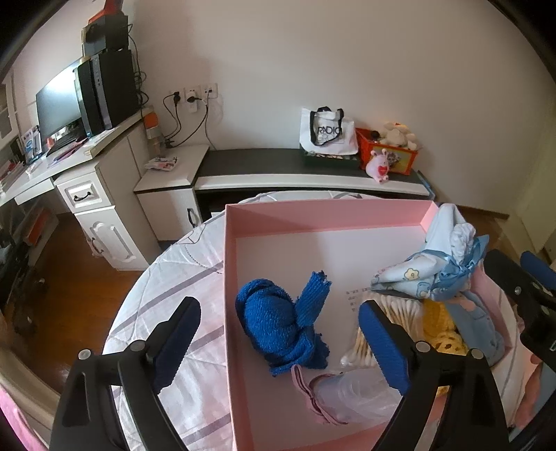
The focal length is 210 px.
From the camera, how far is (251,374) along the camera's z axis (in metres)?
0.160

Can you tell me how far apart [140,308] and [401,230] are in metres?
0.354

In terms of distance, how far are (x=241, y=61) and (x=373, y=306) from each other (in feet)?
3.460

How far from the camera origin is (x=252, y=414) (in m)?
0.136

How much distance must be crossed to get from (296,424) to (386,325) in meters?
0.124

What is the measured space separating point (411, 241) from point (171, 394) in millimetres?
341

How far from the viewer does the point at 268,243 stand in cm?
26.1

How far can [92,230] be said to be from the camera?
27.31 inches

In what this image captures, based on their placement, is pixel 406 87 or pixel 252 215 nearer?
pixel 252 215

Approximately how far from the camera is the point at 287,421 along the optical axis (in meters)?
0.132

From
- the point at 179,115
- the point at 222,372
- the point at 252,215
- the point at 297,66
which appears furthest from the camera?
the point at 179,115

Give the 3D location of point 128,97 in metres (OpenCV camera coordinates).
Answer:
(-0.682, -0.660, 0.641)

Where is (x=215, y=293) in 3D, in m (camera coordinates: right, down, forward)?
(-0.063, 0.051, 0.209)

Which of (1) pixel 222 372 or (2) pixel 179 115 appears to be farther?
(2) pixel 179 115

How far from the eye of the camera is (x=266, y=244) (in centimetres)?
26.0

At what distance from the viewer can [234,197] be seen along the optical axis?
91.0 centimetres

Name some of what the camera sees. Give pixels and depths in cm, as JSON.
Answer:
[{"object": "pink box", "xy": [327, 215], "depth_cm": 26.4}, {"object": "cotton swabs", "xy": [396, 309], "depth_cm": 18.9}, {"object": "desk", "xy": [174, 295], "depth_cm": 20.5}]

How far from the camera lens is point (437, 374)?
0.050 meters
